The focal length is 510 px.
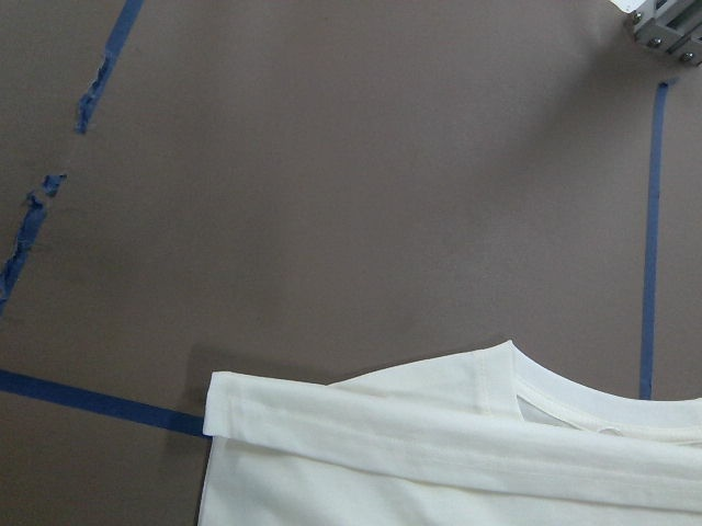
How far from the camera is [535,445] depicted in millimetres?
311

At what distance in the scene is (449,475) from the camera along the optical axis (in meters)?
0.295

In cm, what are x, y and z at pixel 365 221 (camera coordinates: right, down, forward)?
(0.9, -2.8, 32.8)

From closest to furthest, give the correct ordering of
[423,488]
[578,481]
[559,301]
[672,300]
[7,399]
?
[7,399] → [423,488] → [578,481] → [559,301] → [672,300]

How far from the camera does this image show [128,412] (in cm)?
26.8

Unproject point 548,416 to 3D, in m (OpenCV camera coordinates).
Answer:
(0.123, 0.095, 0.319)

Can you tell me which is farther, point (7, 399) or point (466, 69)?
point (466, 69)

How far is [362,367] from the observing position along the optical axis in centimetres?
30.3

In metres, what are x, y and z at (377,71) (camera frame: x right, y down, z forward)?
(0.018, -0.137, 0.359)

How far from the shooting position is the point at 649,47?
0.425m

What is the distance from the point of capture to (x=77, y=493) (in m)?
0.254

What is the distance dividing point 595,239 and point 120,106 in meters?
0.329

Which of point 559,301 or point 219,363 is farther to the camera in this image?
point 559,301

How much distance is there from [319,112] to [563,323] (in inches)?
8.48

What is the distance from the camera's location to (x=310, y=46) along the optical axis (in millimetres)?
352

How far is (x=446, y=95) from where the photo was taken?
36.7 cm

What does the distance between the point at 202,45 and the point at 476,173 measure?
202mm

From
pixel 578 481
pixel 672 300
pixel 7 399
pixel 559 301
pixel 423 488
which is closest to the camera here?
pixel 7 399

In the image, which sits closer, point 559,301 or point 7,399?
point 7,399

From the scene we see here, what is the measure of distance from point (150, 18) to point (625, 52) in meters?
0.368

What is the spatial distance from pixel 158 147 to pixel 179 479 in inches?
7.49

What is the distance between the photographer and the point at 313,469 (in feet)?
0.919
